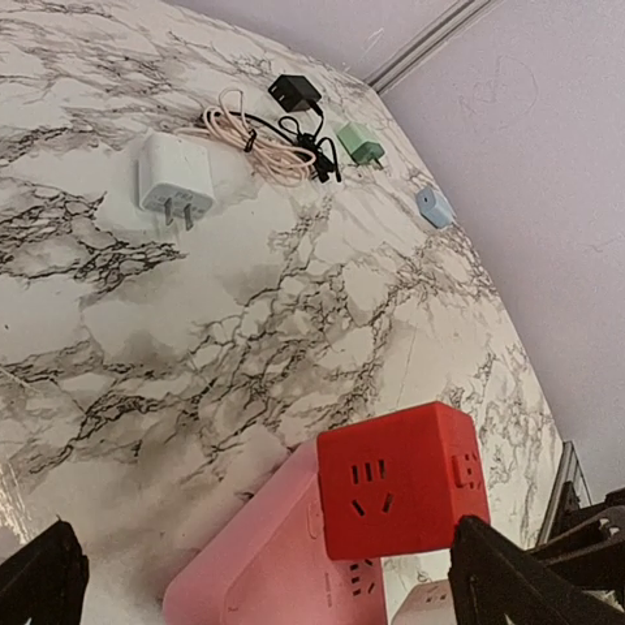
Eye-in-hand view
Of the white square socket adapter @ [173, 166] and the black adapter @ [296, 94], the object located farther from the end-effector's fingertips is the black adapter.
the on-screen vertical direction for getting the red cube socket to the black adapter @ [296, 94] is up
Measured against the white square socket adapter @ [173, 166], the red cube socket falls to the right in the image.
